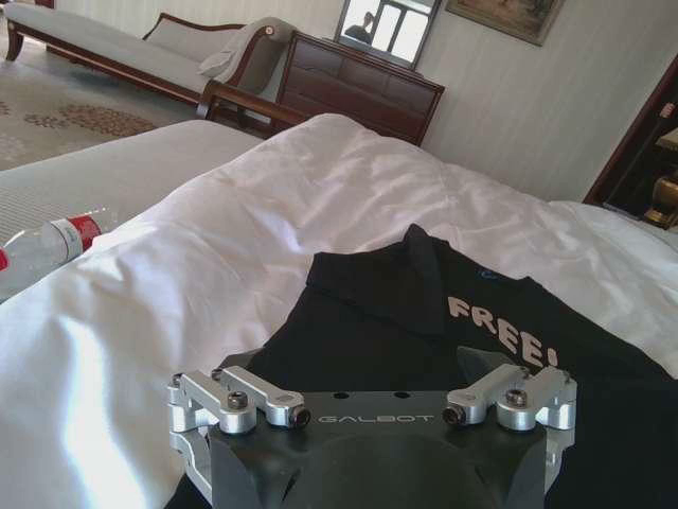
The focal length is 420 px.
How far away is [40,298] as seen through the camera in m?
0.31

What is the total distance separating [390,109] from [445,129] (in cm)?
69.8

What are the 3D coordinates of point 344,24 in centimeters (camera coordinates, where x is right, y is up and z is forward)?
(3.6, 185.0, 326.4)

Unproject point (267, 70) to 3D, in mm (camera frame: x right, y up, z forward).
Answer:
(-550, 1435, 3145)

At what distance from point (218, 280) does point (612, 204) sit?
3862 millimetres

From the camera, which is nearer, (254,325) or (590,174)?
(254,325)

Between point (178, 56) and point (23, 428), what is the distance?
360.7 cm

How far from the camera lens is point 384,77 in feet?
9.83

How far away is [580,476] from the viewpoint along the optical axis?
36.7 centimetres

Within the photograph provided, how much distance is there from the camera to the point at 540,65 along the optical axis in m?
3.26

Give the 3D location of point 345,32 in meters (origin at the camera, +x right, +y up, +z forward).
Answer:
(0.044, 1.802, 3.284)

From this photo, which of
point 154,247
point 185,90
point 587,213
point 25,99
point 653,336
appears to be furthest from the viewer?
point 185,90

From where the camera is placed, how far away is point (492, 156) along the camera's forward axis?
3.58 meters

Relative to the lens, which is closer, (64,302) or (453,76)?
(64,302)

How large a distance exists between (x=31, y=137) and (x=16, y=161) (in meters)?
0.34

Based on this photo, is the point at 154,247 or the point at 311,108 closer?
the point at 154,247

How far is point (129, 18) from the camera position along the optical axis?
3454 mm

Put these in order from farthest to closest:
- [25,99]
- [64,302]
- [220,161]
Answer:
[25,99]
[220,161]
[64,302]

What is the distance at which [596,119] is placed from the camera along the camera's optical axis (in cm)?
337.2

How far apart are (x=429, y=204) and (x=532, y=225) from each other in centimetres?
39.1

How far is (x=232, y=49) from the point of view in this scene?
114.28 inches

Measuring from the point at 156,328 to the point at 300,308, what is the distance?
153mm

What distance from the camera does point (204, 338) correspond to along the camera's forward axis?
37.1cm
